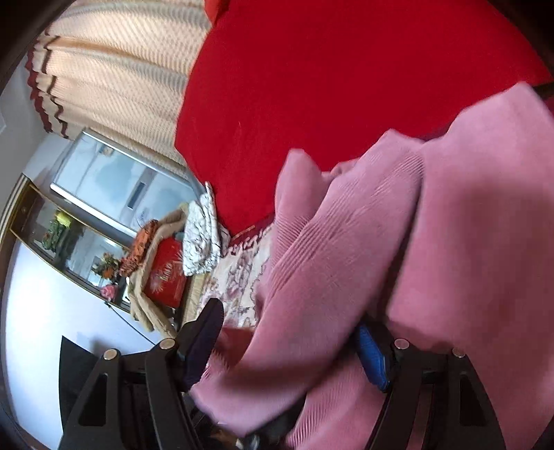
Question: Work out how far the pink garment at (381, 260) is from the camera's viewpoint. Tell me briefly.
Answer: Somewhere near 0.091 m.

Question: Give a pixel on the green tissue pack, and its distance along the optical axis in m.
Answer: I can't spot any green tissue pack.

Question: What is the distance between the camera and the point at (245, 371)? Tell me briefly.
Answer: Around 0.086 m.

